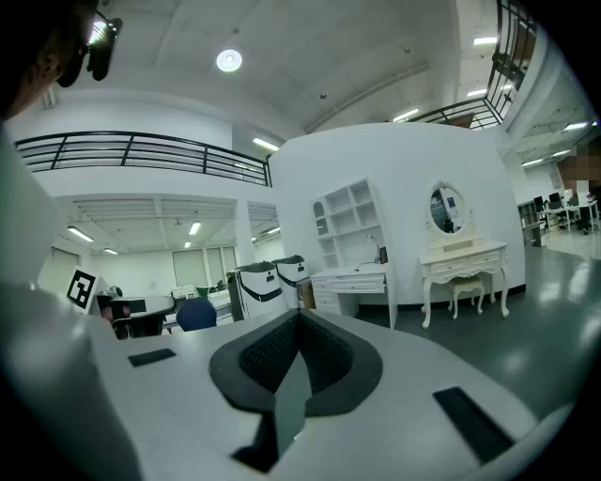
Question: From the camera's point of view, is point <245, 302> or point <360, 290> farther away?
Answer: Point <245, 302>.

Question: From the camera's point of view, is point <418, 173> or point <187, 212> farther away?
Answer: Point <187, 212>.

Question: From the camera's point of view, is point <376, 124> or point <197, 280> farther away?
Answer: Point <197, 280>.

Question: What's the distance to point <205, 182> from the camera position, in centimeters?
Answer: 210cm.

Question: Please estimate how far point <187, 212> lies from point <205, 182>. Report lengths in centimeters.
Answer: 124cm.

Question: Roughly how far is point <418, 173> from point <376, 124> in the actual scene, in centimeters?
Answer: 100cm.

